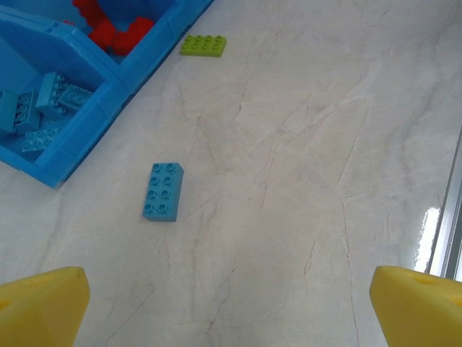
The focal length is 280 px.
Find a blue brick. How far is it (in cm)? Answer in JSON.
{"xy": [163, 191], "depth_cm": 30.5}
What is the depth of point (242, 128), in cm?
34.7
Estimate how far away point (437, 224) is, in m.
0.258
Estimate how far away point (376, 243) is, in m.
0.260
